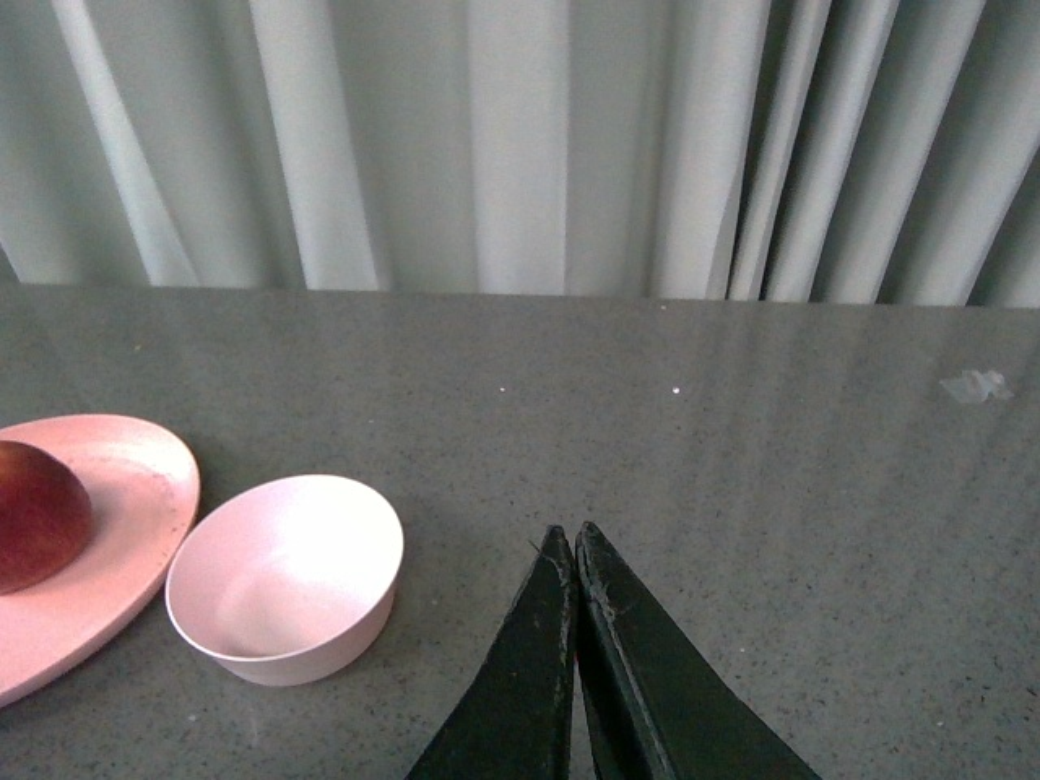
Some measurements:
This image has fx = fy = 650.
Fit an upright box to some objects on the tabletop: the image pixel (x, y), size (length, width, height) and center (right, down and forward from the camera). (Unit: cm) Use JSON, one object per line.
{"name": "pink bowl", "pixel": [288, 580], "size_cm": [12.1, 11.4, 4.1], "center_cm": [-12.0, 10.4, 35.2]}

